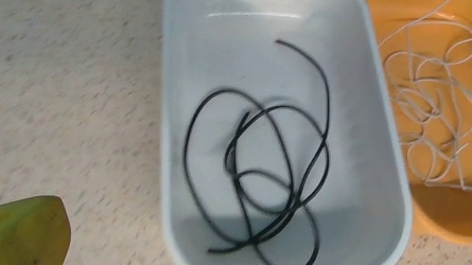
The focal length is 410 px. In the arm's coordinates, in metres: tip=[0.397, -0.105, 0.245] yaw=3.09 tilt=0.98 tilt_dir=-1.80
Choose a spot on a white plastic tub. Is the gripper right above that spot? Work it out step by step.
White plastic tub: pixel (228, 7)
Where the gripper would land: (201, 262)
Gap right in the image ≈ 0.012 m
Gap up in the image ≈ 0.213 m
Image right, in the arm's axes = (cos(yaw), sin(yaw)) = (cos(3.09), sin(3.09)) = (-0.999, 0.052)
Image up, in the arm's axes = (-sin(yaw), cos(yaw)) = (-0.052, -0.999)
Move = gap right · image right + gap up · image up = 0.012 · (-0.999, 0.052) + 0.213 · (-0.052, -0.999) = (-0.023, -0.212) m
Target = tip + move = (0.397, -0.105) + (-0.023, -0.212) = (0.374, -0.317) m
Distance to move = √((-0.023)² + (-0.212)²) = 0.213 m
Lined up (within 0.02 m)? 0.213 ≥ 0.02, so no
